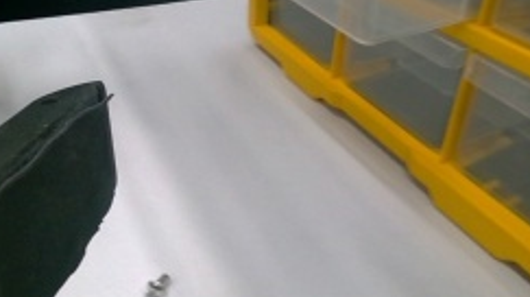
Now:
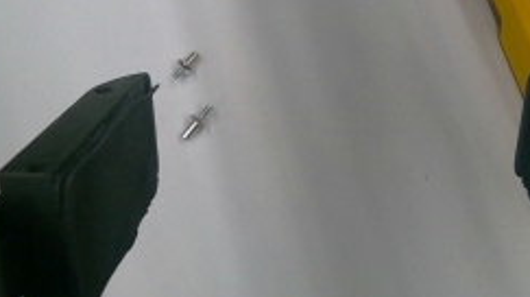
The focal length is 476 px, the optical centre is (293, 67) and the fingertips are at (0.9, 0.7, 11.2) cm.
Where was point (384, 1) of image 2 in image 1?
[327, 201]
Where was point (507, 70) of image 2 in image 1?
[456, 229]
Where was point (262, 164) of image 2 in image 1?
out of view
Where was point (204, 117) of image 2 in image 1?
out of view
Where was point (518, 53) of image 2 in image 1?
[454, 208]
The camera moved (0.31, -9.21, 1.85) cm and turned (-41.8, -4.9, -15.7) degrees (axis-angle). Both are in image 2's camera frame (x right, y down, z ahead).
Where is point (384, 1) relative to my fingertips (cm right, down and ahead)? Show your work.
Same point in image 1: (327, 201)
Lens distortion: small
Corrected for the turn = (327, 201) rotated by (41.8, 4.9, 15.7) degrees = (385, -150)
Disparity in y = -150 - 1 = -151 px
Pixels from centre = -150 - 67 = -217 px
Depth = (focal length * move down - pixels from centre * move ahead) / disparity = (476 * (-9.21) - (-217) * 1.85) / (-151) = (-4383.96 - (-401.45)) / (-151) = -3982.51 / (-151) = 26.4 cm
Right of the camera = (x - centre x) * depth / focal length = (384 - 293) * 26.4 / 476 = 5.0 cm
Down from the camera = (y - centre y) * depth / focal length = (1 - 67) * 26.4 / 476 = -3.7 cm
Offset = (right, down, depth) - fingertips = (5.0, -3.7, 26.4) - (0.9, 0.7, 11.2) = (4.1, -4.4, 15.2) cm
Would the fingertips close on that exact spot? no
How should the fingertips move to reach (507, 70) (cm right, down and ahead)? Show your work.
Same point in image 1: (456, 229)
Lens distortion: small
Corrected for the turn = (456, 229) rotated by (41.8, 4.9, 15.7) degrees = (501, -84)
Disparity in y = -84 - 70 = -154 px
Pixels from centre = -84 - 67 = -151 px
Depth = (focal length * move down - pixels from centre * move ahead) / disparity = (476 * (-9.21) - (-151) * 1.85) / (-154) = (-4383.96 - (-279.35)) / (-154) = -4104.61 / (-154) = 26.7 cm
Right of the camera = (x - centre x) * depth / focal length = (507 - 293) * 26.7 / 476 = 12.0 cm
Down from the camera = (y - centre y) * depth / focal length = (70 - 67) * 26.7 / 476 = 0.2 cm
Offset = (right, down, depth) - fingertips = (12.0, 0.2, 26.7) - (0.9, 0.7, 11.2) = (11.1, -0.5, 15.5) cm
Would the fingertips close on that exact spot? no
